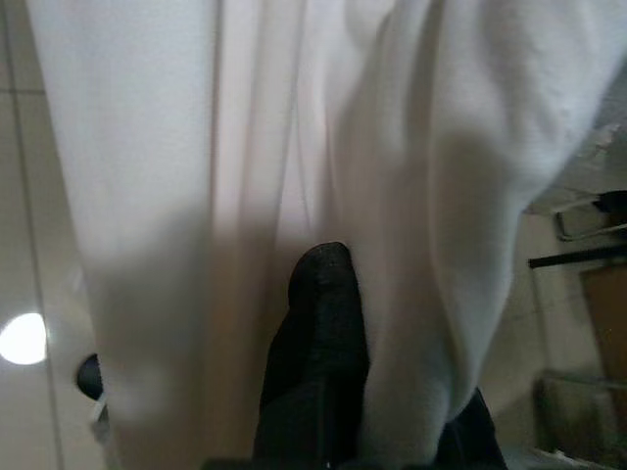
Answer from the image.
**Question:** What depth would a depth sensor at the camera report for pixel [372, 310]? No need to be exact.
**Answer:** 0.07m

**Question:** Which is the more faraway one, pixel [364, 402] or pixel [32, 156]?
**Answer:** pixel [32, 156]

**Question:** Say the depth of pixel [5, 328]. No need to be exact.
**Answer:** 0.52m

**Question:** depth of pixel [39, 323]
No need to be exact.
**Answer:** 0.54m

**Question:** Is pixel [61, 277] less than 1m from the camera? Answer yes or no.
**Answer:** yes

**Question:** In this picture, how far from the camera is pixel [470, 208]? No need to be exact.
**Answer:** 0.08m

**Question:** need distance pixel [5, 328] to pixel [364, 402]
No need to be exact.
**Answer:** 0.63m

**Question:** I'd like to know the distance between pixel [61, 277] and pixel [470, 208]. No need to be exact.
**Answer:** 0.63m

